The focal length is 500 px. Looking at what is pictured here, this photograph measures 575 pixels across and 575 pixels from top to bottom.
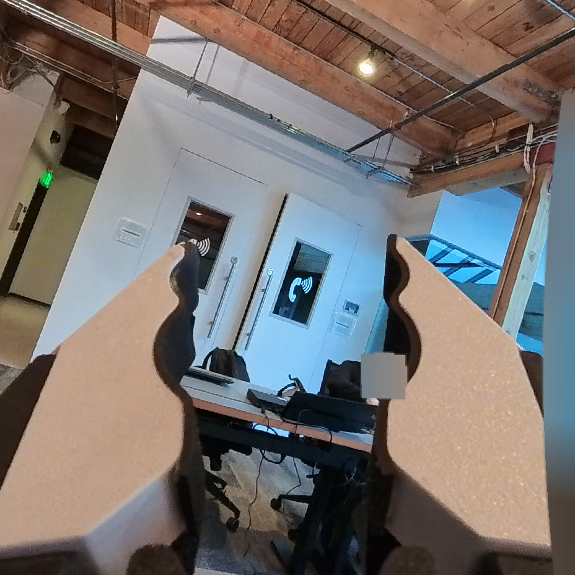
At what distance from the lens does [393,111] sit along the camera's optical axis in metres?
4.72

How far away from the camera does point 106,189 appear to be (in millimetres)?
4593

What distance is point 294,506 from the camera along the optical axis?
3276 millimetres

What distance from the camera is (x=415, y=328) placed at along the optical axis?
0.319ft

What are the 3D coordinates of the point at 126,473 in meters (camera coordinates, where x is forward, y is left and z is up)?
(0.071, 0.023, -0.026)

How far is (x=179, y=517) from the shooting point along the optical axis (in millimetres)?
74

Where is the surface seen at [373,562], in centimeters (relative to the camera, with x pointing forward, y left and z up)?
(38.5, -6.8, -21.4)

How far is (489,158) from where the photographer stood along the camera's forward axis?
14.084 ft

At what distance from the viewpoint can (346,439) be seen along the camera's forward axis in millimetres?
1964

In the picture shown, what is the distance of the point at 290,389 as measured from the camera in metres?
2.43

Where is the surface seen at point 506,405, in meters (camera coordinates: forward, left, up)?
(0.080, -0.036, -0.019)

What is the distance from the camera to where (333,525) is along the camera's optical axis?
2.52 m
